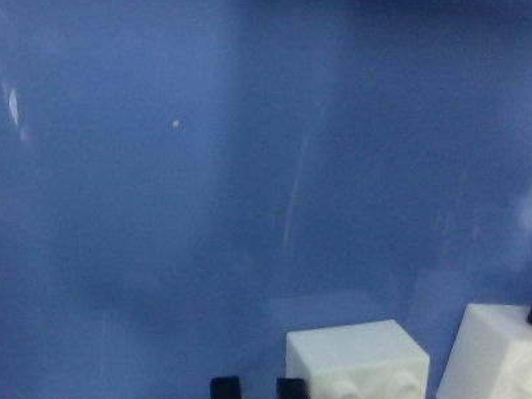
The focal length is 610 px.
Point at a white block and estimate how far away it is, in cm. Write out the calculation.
Location: (363, 370)
Opposite edges: (309, 393), (425, 393)
Span in the image = 425 - 309 = 116 px
Real span ~ 3.1 cm
Depth = focal length * real span / span in the image = 610 * 3.1 / 116 = 16.3 cm
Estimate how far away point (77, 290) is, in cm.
15.0
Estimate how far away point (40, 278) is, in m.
0.148
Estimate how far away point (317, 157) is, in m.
0.153
